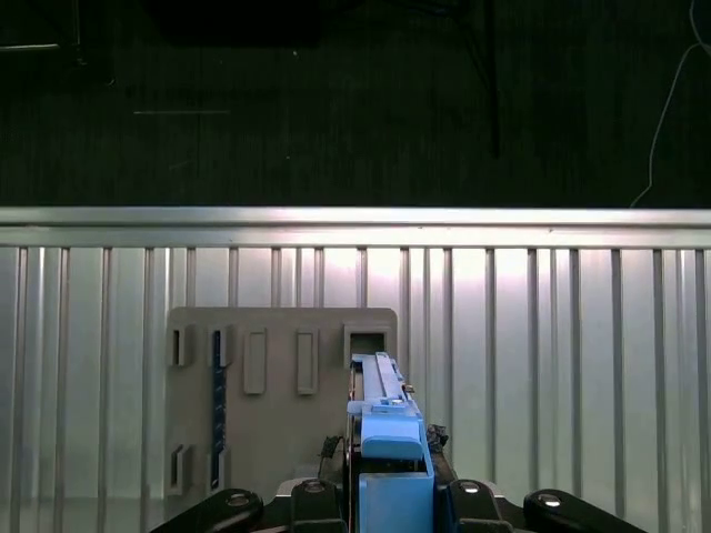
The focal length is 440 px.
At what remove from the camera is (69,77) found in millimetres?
1220

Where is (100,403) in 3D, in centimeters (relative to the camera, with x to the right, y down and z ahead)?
(-23.3, 12.1, 40.1)

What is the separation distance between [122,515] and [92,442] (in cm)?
7.2

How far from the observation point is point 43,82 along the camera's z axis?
1.218 m

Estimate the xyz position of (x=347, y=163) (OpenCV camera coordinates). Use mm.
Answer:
(-19, -301, 1216)

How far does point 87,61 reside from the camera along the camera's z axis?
1186 mm

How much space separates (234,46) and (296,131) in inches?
11.88

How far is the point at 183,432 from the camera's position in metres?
0.395

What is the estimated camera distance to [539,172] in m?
1.226

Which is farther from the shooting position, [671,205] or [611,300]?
[671,205]

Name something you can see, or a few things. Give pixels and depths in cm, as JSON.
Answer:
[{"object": "disk", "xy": [383, 426], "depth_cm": 13.7}, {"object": "grey fixture plate", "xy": [279, 401], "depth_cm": 39.4}]

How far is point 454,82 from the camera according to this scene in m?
1.224

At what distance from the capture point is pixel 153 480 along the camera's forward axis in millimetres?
400

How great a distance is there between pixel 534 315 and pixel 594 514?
328 mm

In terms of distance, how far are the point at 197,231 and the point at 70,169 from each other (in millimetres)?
1059

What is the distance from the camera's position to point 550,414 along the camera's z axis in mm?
406

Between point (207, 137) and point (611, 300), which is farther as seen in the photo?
point (207, 137)
